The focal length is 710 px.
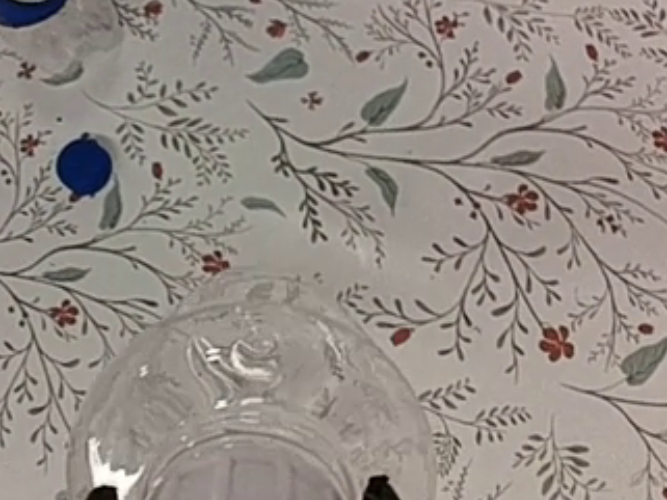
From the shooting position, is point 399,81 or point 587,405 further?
point 399,81

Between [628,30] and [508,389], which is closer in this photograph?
[508,389]

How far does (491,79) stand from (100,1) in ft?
0.75

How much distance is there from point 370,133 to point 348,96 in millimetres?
25

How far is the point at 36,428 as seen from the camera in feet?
1.16

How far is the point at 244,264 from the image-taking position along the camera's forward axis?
1.196ft

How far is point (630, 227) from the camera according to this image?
1.166 ft

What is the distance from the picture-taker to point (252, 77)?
383 millimetres

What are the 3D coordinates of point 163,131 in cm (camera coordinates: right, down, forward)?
(-9.4, -6.5, 38.0)

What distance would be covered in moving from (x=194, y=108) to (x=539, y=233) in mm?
198

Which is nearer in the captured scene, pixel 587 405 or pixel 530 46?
pixel 587 405

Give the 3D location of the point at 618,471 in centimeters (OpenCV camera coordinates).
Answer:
(14.6, 11.5, 33.4)

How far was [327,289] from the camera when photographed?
1.181 feet

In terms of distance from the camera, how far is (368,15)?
0.39 metres

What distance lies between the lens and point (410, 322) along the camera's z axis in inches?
13.95

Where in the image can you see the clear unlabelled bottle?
[250,405]

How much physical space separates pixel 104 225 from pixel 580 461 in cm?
28.0

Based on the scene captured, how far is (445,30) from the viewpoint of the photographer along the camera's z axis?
0.38 m
